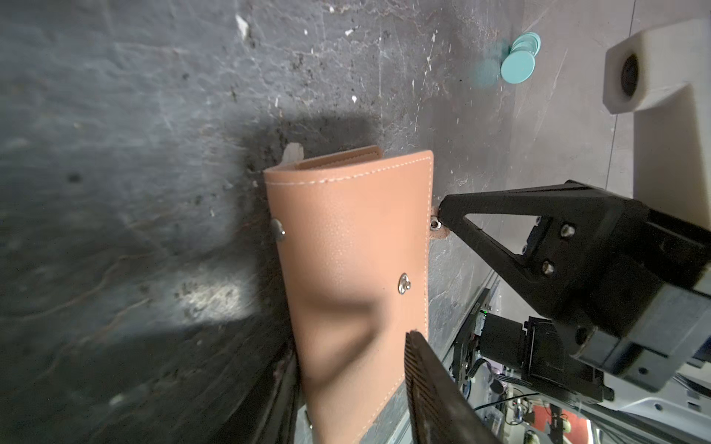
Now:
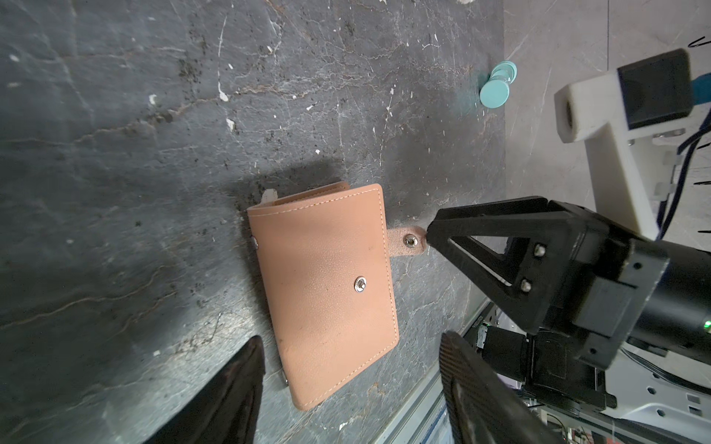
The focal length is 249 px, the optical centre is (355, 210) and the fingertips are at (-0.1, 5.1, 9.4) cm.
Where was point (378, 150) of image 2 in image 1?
[415, 111]
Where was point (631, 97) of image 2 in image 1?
out of view
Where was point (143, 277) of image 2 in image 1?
[87, 275]
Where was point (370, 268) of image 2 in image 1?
[413, 262]
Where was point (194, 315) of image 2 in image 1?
[181, 333]
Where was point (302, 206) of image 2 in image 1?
[345, 175]
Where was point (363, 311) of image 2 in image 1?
[403, 318]
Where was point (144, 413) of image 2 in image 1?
out of view
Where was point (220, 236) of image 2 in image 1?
[222, 209]
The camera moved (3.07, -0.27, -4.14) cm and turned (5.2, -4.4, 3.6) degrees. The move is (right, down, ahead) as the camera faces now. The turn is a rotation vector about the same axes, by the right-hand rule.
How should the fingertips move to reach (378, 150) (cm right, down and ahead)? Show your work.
Match in image 1: (415, 111)
Lens distortion: small
Corrected for the turn = (415, 111) rotated by (-5.2, 4.4, -3.6) degrees = (428, 131)
Disparity in x = 428 - 378 = 50 px
Pixels from centre = 428 - 355 = 73 px
Depth = (focal length * move right - pixels from centre * move ahead) / disparity = (249 * 3.07 - 73 * (-4.14)) / 50 = (764.43 - (-302.22)) / 50 = 1066.65 / 50 = 21.3 cm
Right of the camera: about 2.0 cm
Down from the camera: about -4.9 cm
From the fingertips = (right, down, depth) - fingertips = (2.0, -4.9, 21.3) - (-0.1, 5.1, 9.4) = (2.1, -10.0, 11.9) cm
Between the fingers? no
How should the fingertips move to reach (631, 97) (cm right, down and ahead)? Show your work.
Match in image 1: out of view, so can't triangulate
Depth: about 12.6 cm
Right of the camera: about 14.0 cm
Down from the camera: about -5.4 cm
From the fingertips = (right, down, depth) - fingertips = (14.0, -5.4, 12.6) - (-0.1, 5.1, 9.4) = (14.1, -10.5, 3.2) cm
Between the fingers? no
